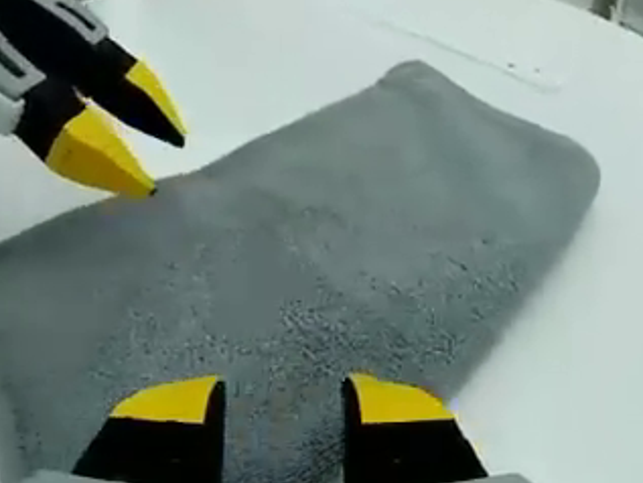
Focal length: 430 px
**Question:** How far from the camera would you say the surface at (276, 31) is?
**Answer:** about 18.4 inches

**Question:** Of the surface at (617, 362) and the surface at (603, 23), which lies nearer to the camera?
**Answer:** the surface at (617, 362)

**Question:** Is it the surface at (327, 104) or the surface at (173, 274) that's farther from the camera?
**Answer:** the surface at (327, 104)

